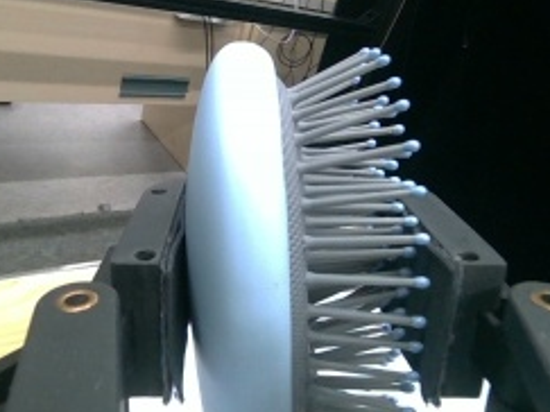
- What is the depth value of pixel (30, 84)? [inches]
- About 47.4 in from the camera.
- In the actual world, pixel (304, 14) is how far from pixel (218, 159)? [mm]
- Roughly 1166 mm in a straight line.
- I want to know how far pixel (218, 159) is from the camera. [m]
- About 0.080 m from the camera.
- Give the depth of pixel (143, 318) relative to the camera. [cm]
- Approximately 7.7 cm.
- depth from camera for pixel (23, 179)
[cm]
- Its depth is about 145.3 cm.
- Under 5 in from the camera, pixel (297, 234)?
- yes
